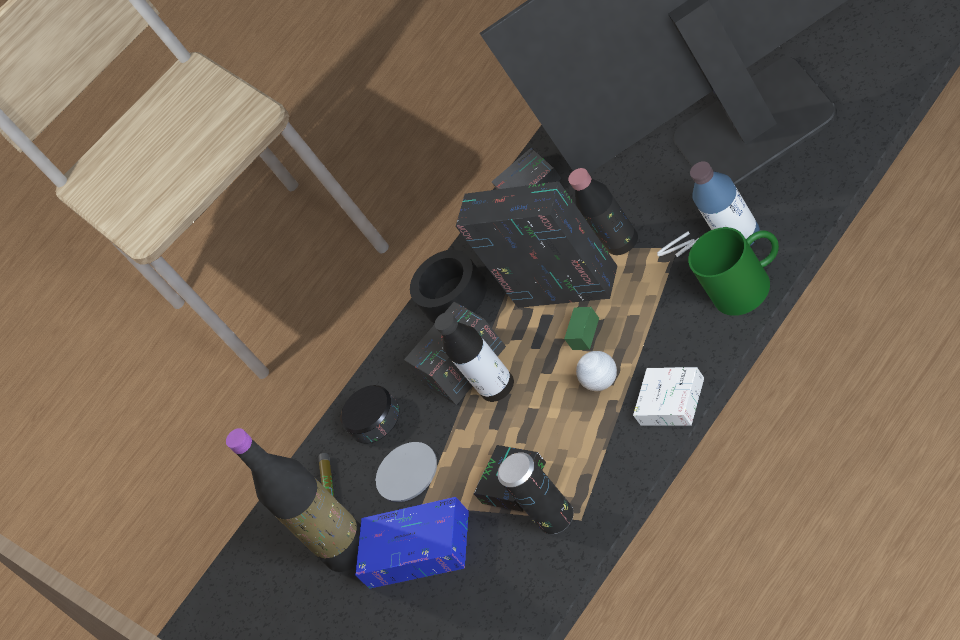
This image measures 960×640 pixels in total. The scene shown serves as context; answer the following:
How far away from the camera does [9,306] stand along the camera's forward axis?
510.4 centimetres

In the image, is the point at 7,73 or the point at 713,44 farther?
the point at 7,73

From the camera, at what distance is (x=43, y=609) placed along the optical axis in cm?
443.5

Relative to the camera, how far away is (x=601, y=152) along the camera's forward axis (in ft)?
9.931

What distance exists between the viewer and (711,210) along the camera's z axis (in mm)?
2909

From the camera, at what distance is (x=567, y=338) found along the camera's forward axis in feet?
9.807

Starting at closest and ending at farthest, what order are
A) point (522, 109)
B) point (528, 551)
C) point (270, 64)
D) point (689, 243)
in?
point (528, 551)
point (689, 243)
point (522, 109)
point (270, 64)

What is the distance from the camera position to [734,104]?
9.910ft

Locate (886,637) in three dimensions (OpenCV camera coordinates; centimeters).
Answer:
(67.4, 52.7, 347.1)

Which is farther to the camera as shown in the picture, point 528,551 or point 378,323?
point 378,323

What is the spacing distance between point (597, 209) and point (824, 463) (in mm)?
949

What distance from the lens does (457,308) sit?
3.060 m

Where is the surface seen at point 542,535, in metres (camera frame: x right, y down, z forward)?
(0.085, 0.293, 2.842)

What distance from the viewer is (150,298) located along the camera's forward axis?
487.2 cm

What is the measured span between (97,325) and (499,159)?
105.5 centimetres

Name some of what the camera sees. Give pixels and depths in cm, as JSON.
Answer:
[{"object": "coaster", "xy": [406, 472], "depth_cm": 301.8}, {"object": "bottle", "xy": [721, 201], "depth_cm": 289.8}]

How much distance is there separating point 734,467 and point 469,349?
1.026 m

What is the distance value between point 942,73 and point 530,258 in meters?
0.648
